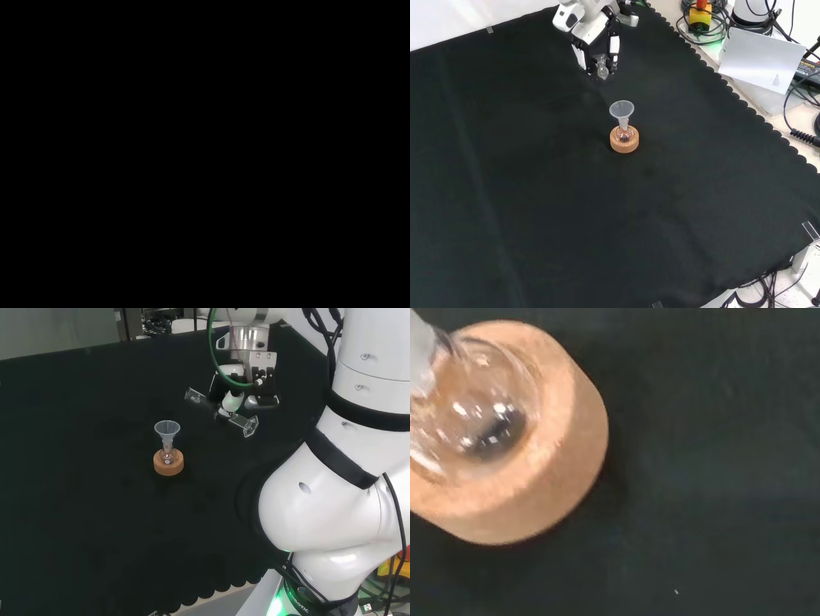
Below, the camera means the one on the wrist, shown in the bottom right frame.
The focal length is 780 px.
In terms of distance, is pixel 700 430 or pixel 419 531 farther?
pixel 419 531

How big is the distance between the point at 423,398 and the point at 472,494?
0.035 meters

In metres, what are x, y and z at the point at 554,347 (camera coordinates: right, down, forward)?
(-0.022, -0.041, 0.286)

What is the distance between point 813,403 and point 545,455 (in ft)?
0.310

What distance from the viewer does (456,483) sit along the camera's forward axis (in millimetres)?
273

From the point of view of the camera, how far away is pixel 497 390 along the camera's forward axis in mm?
273

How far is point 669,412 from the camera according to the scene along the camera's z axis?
291mm

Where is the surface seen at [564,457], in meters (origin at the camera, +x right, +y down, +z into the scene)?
(-0.017, -0.002, 0.270)

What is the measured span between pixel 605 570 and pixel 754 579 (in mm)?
53

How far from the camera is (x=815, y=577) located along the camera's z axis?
243 millimetres

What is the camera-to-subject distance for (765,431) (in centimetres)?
27.2

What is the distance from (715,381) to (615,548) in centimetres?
7.2

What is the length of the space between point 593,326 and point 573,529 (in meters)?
0.088

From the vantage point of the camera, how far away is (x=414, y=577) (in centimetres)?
30.1

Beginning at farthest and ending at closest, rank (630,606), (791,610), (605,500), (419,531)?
(419,531) > (605,500) > (630,606) > (791,610)

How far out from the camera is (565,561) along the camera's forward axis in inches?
11.04

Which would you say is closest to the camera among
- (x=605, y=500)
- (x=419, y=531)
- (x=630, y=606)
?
(x=630, y=606)

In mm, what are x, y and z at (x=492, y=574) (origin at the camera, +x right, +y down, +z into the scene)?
(-44, 41, 289)

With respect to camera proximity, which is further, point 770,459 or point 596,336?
point 596,336

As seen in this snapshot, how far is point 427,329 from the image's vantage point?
0.815 feet

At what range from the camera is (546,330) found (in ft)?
1.084

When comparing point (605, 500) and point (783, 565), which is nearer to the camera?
point (783, 565)
